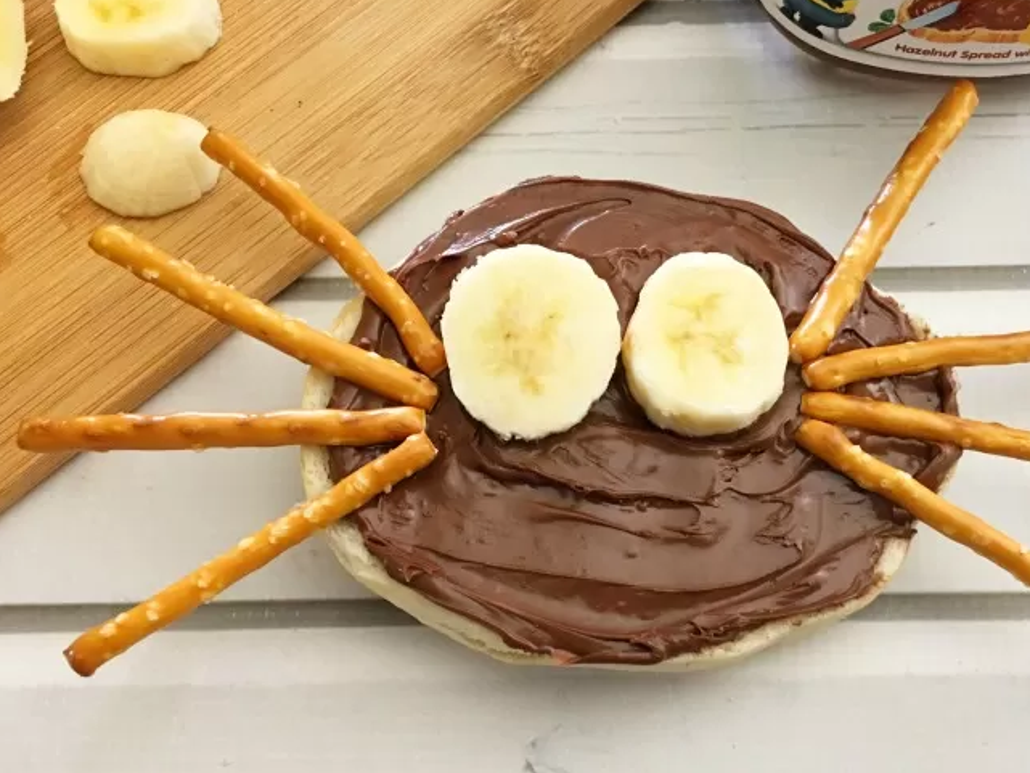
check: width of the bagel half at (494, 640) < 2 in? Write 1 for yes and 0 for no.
0
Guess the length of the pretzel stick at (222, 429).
2.5 in
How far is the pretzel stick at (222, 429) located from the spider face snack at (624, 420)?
2.5 in
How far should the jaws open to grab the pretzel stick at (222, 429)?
0.2 in
